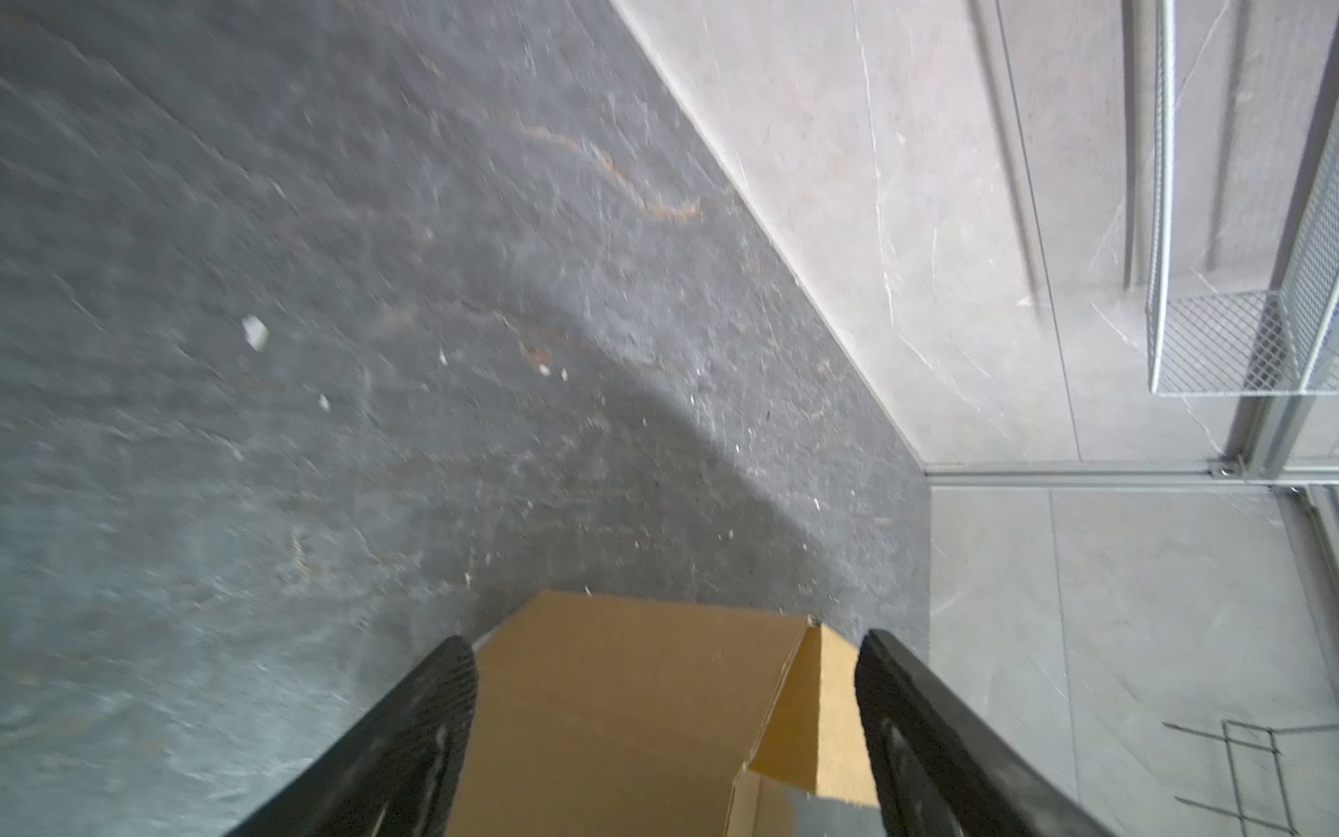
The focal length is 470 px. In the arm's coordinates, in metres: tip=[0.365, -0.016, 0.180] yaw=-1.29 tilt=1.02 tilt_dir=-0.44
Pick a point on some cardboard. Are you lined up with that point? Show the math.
Cardboard: at (671, 730)
Spot straight below the gripper: (665, 668)
Offset right in the image ≈ 0.049 m
Offset up in the image ≈ -0.035 m
Image right, in the arm's axes = (cos(yaw), sin(yaw)) = (cos(-1.29), sin(-1.29)) = (0.277, -0.961)
Image up, in the arm's axes = (-sin(yaw), cos(yaw)) = (0.961, 0.277)
Move = offset right × image right + offset up × image up = 0.049 × (0.277, -0.961) + (-0.035) × (0.961, 0.277) = (-0.020, -0.057) m
New position = tip + move = (0.365, -0.016) + (-0.020, -0.057) = (0.345, -0.073) m
Length of the move = √((-0.020)² + (-0.057)²) = 0.060 m
Lined up (within 0.02 m)? 0.060 ≥ 0.02, so no
